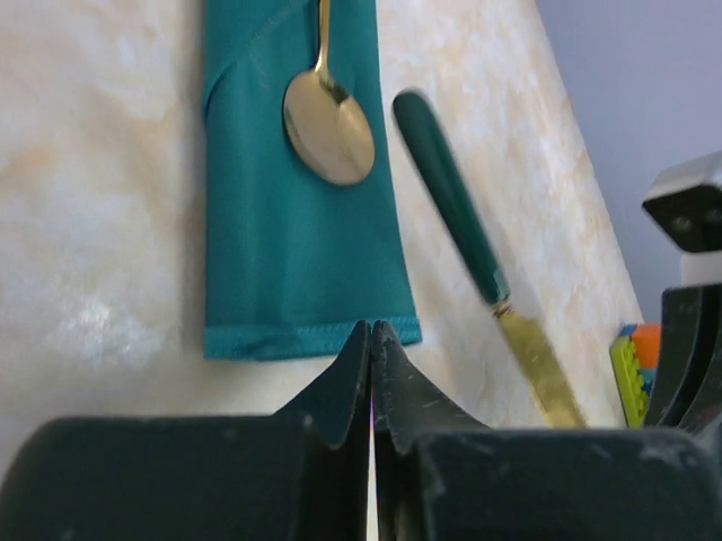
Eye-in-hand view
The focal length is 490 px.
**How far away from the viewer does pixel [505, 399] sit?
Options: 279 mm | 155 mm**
279 mm

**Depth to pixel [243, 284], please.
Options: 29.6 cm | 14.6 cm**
14.6 cm

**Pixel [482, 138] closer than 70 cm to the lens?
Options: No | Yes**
Yes

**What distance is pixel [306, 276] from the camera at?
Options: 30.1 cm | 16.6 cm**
16.6 cm

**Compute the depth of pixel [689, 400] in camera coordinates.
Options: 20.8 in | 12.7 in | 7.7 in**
7.7 in

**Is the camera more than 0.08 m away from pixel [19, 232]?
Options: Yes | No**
Yes

